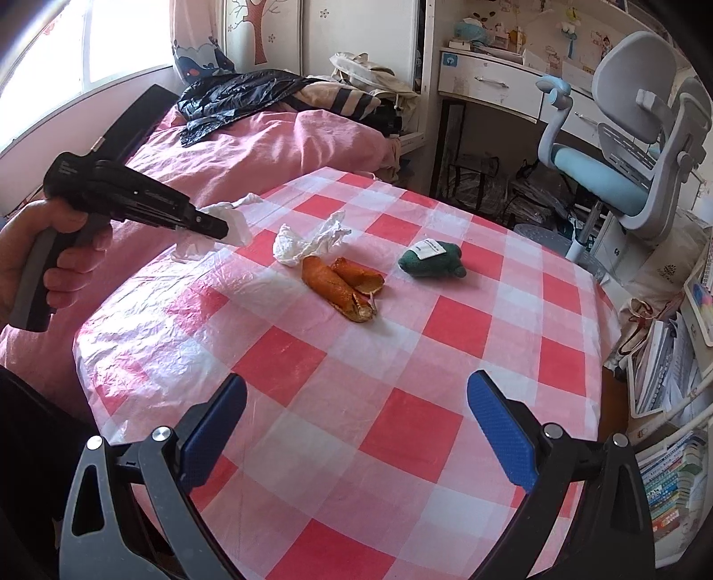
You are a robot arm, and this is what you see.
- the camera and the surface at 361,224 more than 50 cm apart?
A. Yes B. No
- B. No
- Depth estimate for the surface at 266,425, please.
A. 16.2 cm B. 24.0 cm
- A. 16.2 cm
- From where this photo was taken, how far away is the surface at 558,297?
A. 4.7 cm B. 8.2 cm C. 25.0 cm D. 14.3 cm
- C. 25.0 cm
